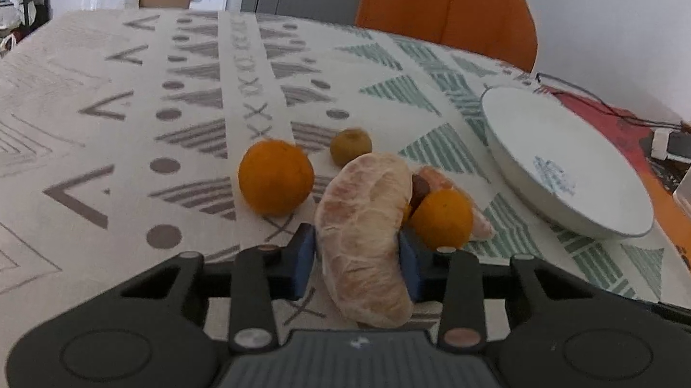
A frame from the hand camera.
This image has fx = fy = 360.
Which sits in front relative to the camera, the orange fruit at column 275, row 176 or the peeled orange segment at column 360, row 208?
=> The peeled orange segment, it seems.
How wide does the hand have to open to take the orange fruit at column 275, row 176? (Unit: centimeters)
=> Just about 4 centimeters.
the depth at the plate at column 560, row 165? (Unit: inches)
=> 13 inches from the camera.
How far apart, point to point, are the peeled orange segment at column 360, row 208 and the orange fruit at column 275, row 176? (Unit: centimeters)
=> Roughly 5 centimeters.
